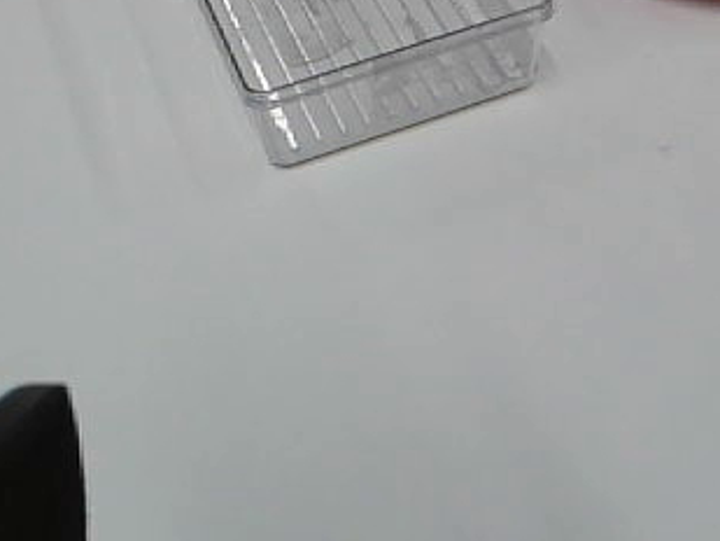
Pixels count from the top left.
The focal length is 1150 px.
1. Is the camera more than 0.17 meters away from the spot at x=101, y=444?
yes
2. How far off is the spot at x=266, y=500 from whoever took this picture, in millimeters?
391
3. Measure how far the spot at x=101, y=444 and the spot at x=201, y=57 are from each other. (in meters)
0.191
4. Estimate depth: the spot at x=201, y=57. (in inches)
20.4
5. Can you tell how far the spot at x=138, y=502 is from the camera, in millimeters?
395
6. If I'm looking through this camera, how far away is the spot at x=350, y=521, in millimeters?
384
